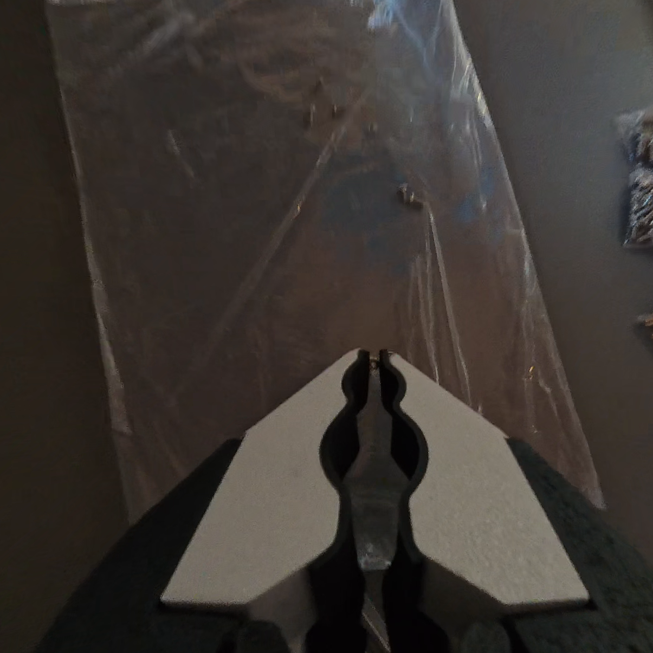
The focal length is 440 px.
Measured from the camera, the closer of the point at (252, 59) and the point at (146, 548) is the point at (146, 548).
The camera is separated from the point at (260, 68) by 223 mm.
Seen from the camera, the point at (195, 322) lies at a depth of 181 mm.
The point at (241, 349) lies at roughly 176 mm from the camera.
